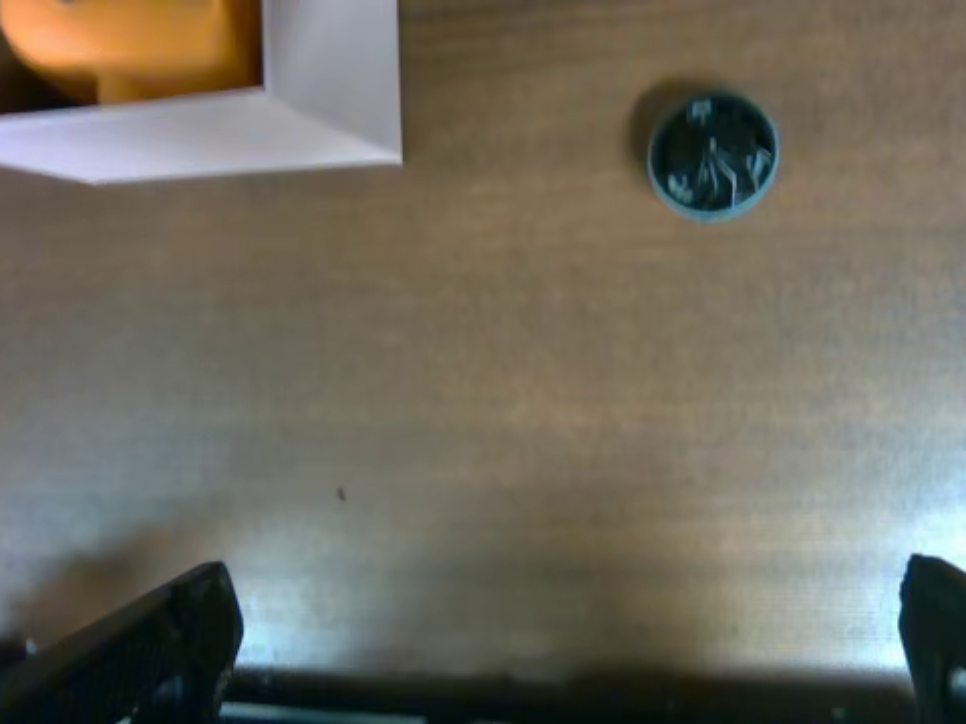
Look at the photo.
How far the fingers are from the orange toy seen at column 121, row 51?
I estimate 301 mm.

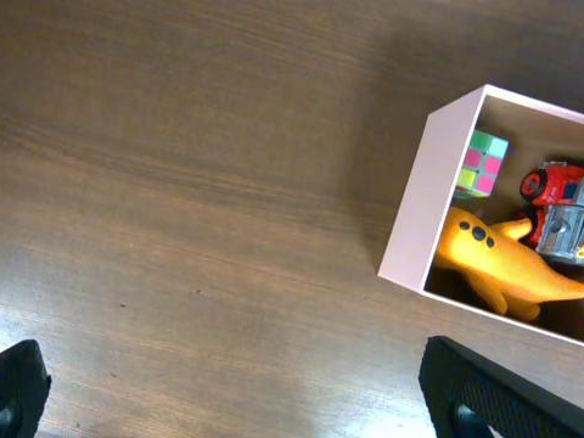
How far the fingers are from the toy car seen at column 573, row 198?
I estimate 420 mm.

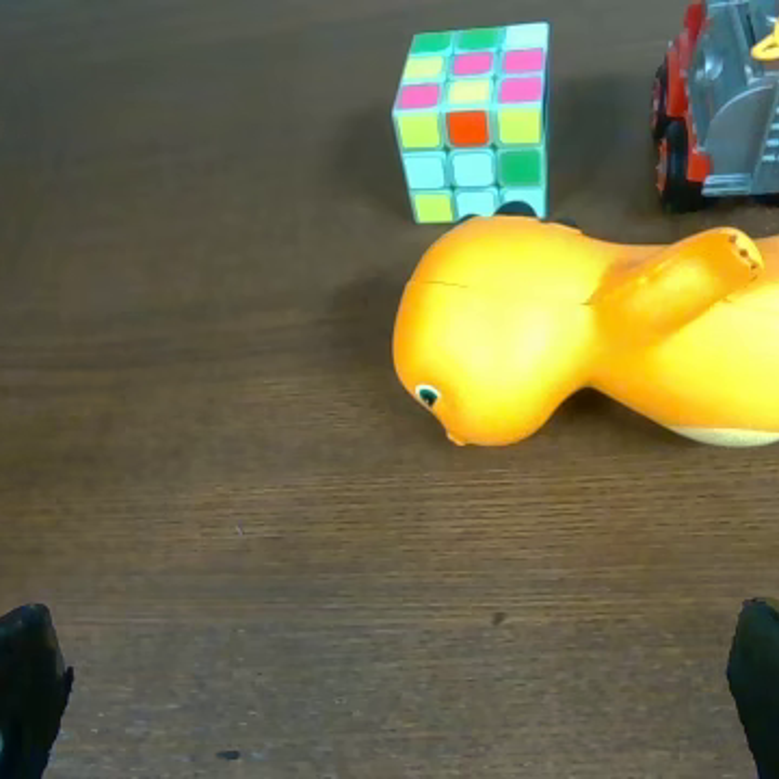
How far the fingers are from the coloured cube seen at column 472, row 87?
I estimate 224 mm.

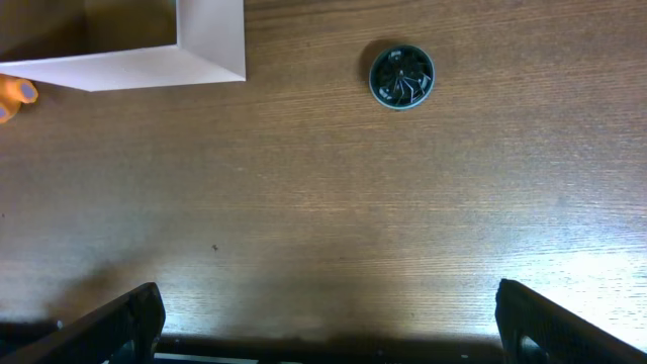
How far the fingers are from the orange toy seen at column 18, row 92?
I estimate 436 mm.

